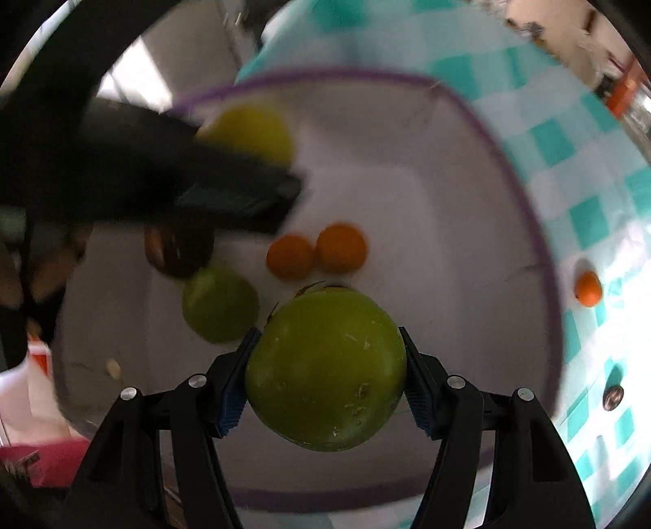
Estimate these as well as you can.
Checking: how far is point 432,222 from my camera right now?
8.8 in
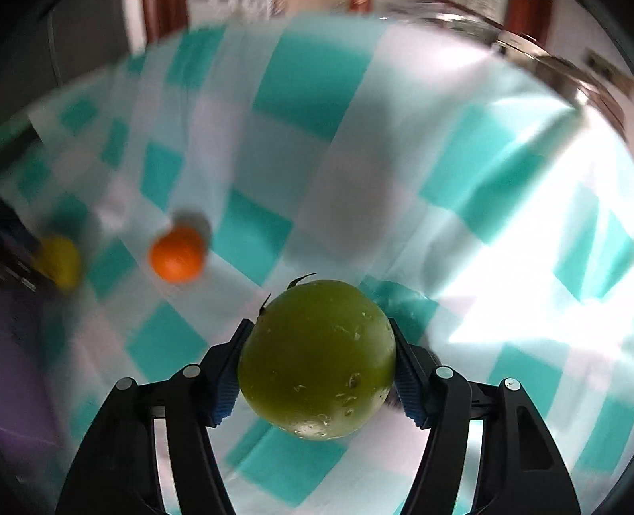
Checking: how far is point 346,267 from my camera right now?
6.2 in
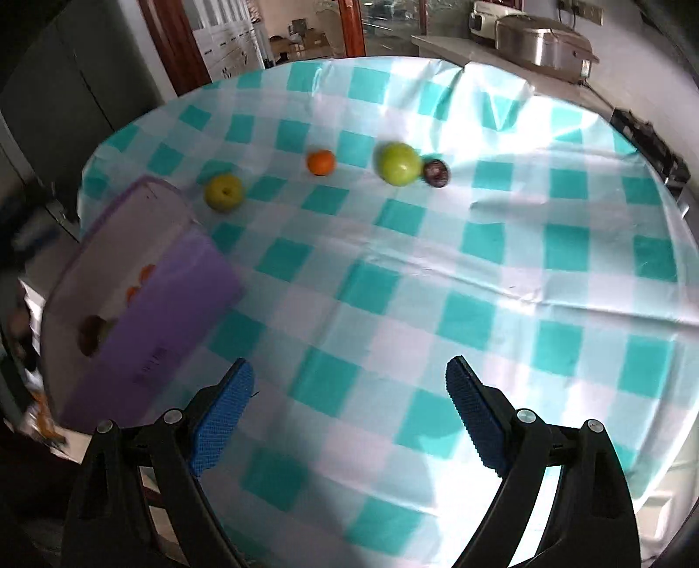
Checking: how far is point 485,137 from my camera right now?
12.4 in
